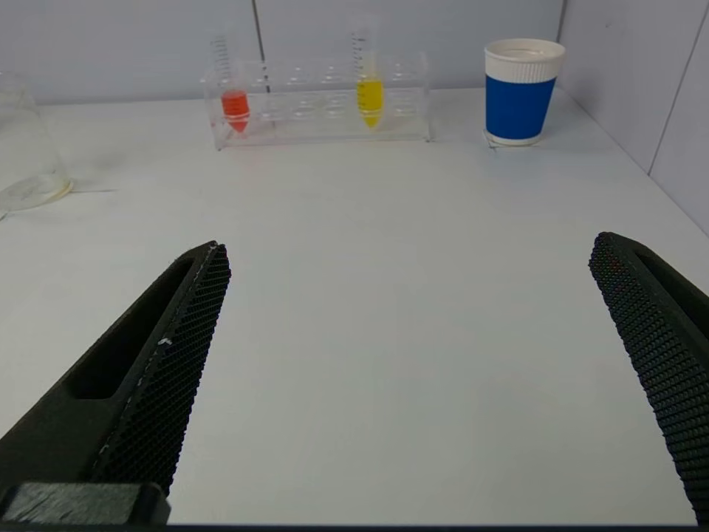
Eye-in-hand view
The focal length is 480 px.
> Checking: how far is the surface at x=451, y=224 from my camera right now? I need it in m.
0.392 m
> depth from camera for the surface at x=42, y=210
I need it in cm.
45.1 cm
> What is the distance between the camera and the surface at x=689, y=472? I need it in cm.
8.2 cm
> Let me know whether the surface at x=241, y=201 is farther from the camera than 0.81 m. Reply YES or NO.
NO
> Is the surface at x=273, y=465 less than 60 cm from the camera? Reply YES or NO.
YES
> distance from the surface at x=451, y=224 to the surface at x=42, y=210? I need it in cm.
37.1 cm
